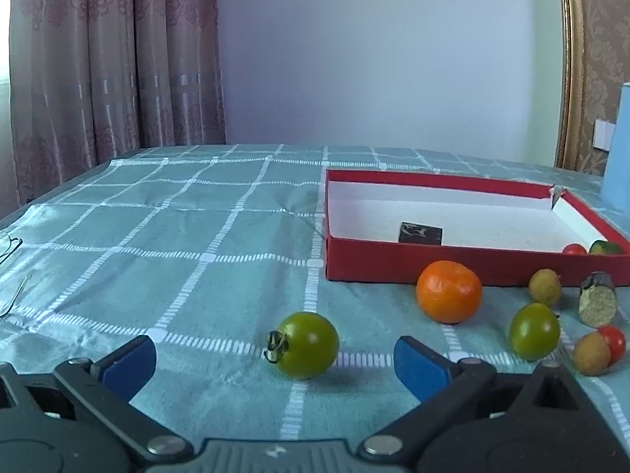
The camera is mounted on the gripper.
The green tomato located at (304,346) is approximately 3 cm in width.
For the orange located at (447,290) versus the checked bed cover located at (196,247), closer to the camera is the orange.
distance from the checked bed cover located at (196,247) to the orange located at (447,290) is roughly 21 cm
